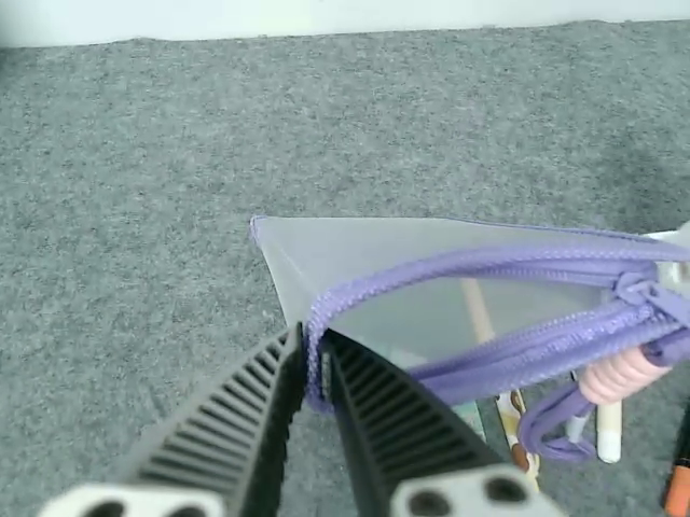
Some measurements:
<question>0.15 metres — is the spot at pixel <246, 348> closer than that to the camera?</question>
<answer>No.</answer>
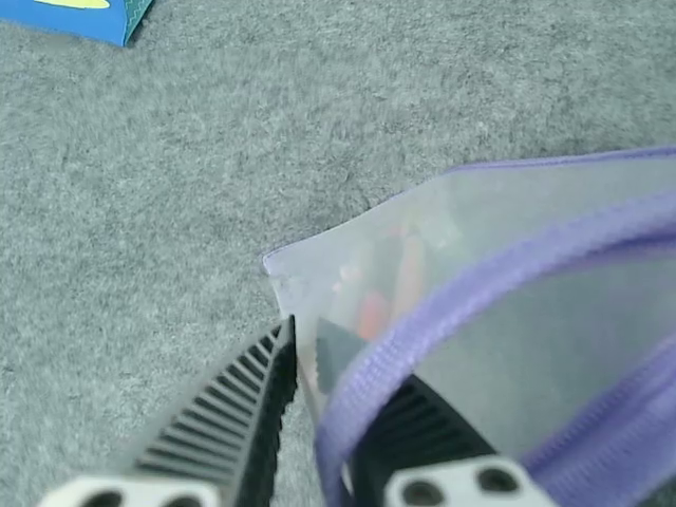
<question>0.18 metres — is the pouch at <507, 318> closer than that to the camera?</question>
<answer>No.</answer>
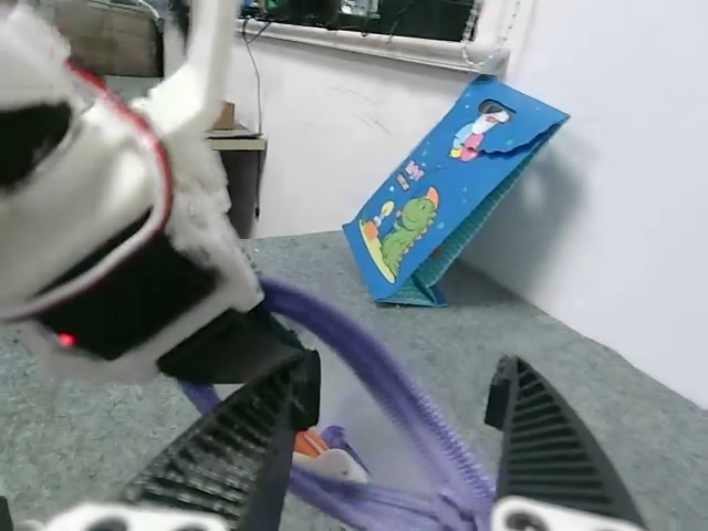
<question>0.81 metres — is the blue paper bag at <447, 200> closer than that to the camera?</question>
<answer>Yes.</answer>
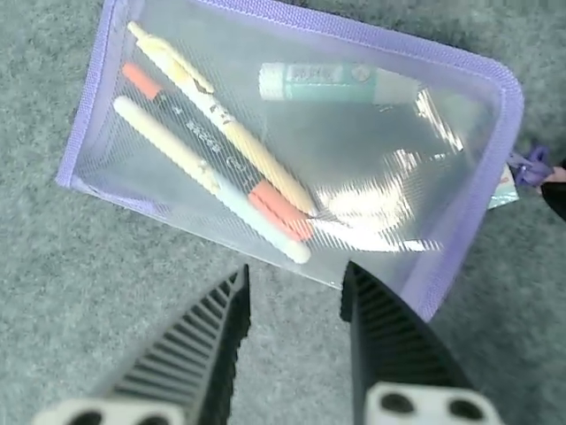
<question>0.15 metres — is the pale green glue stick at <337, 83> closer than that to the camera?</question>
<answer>No.</answer>
